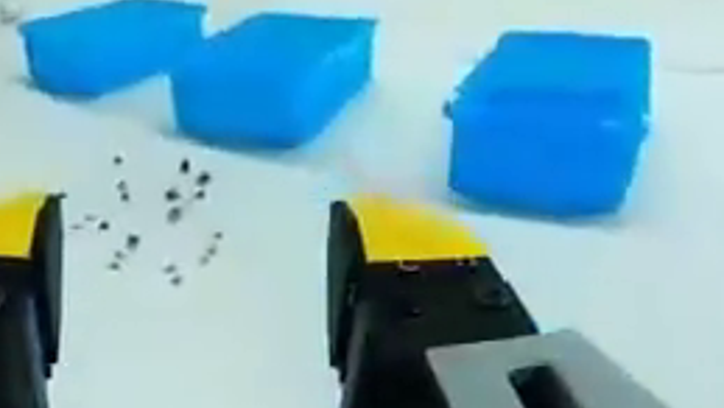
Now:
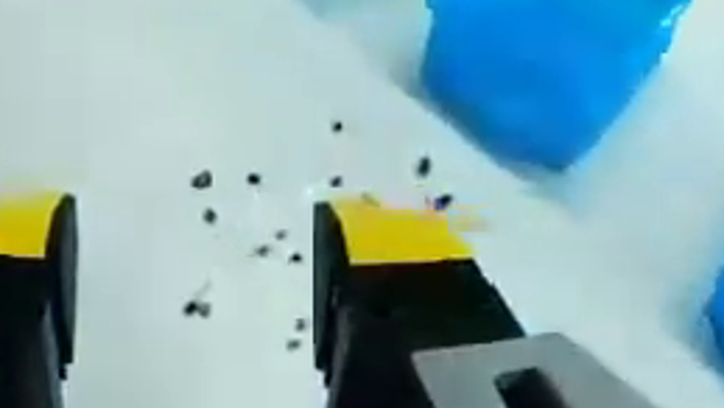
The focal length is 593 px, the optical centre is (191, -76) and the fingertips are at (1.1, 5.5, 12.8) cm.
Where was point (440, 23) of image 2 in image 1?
[178, 87]
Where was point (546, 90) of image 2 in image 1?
[271, 104]
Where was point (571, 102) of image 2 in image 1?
[293, 106]
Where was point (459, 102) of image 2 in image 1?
[207, 131]
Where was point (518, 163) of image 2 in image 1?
[260, 151]
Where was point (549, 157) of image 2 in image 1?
[282, 142]
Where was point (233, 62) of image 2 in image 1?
[37, 146]
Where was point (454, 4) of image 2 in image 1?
[187, 74]
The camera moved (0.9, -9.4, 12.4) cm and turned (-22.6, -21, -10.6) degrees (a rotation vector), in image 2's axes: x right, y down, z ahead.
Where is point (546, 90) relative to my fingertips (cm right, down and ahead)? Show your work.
Same point in image 1: (271, 104)
Lens distortion: too large to triangulate
Depth ≈ 23.4 cm
Right of the camera ≈ 16.6 cm
Down from the camera ≈ 7.8 cm
From the fingertips = (right, down, depth) − fingertips = (16.6, 7.8, 23.4) − (1.1, 5.5, 12.8) = (15.5, 2.3, 10.6) cm
If I closed now, would that point be between the fingertips? no
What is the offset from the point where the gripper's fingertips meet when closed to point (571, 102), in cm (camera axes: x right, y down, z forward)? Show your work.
Same point in image 1: (293, 106)
Lens distortion: too large to triangulate
Depth ≈ 22.1 cm
Right of the camera ≈ 17.3 cm
Down from the camera ≈ 8.1 cm
From the fingertips = (right, down, depth) − fingertips = (17.3, 8.1, 22.1) − (1.1, 5.5, 12.8) = (16.2, 2.6, 9.3) cm
If I closed now, would that point be between the fingertips? no
